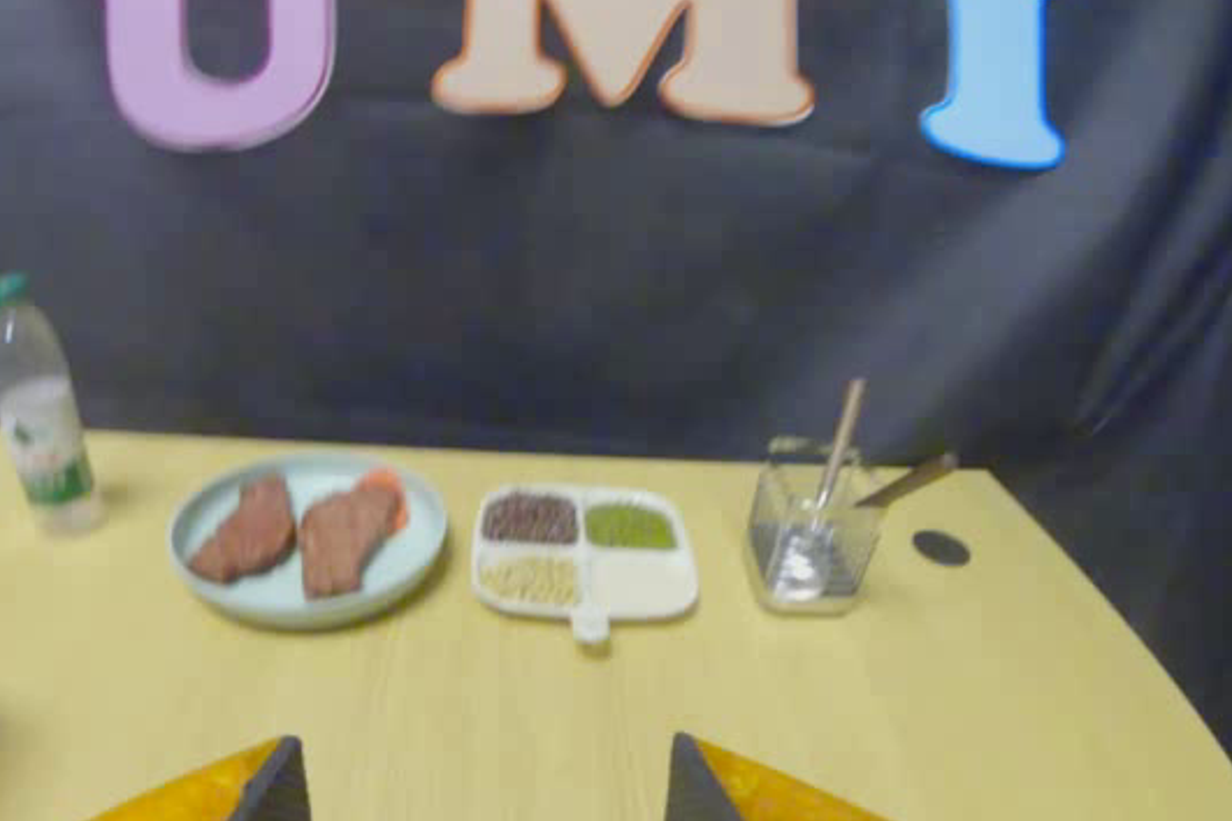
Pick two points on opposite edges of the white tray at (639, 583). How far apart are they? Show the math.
True size: about 16.1 cm
Edge pixels: (472, 557), (692, 557)
Apparent size = 692 - 472 = 220 px
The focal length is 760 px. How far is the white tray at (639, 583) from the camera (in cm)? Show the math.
Depth = focal length * true size / apparent size = 760 * 16.1 / 220 = 55.6 cm
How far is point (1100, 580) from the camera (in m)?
0.823
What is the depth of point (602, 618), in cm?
47.4
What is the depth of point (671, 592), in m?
0.508
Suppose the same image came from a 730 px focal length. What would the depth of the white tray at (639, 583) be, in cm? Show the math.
Depth = focal length * true size / apparent size = 730 * 16.1 / 220 = 53.4 cm
